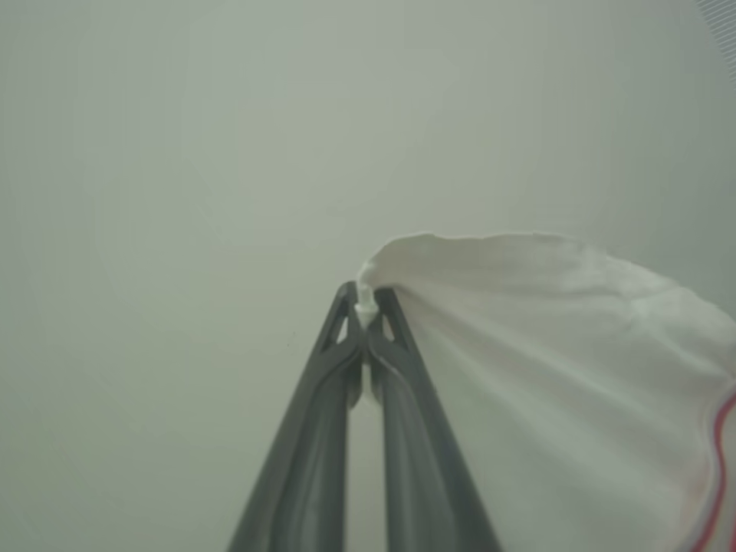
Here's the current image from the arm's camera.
> How far does the spot at (435, 66) lie from the point of view of this shot? Give it in cm.
58.7 cm
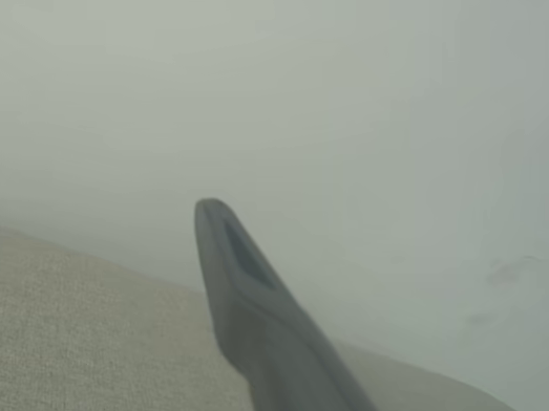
> How far does the spot at (541, 289) lie from the point of view of this shot? Give it in cm.
94.9 cm
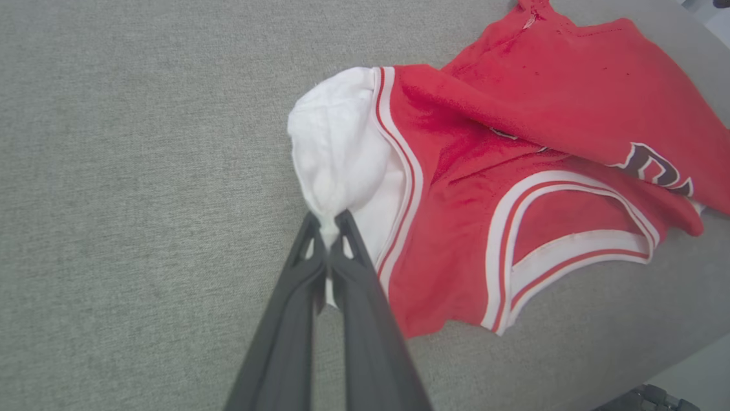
> How far does the garment at (546, 101) lie from the point of view of this shot? Give it in cm.
26.4 cm
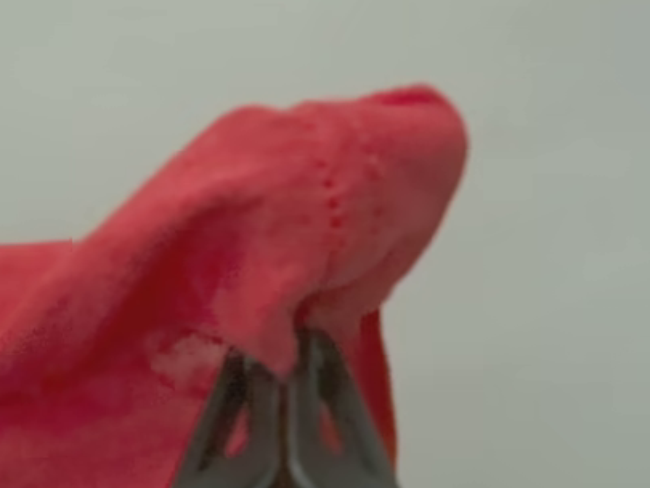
> How far does the spot at (540, 74) lie from the point of view of this shot? Give it in cm.
49.2 cm
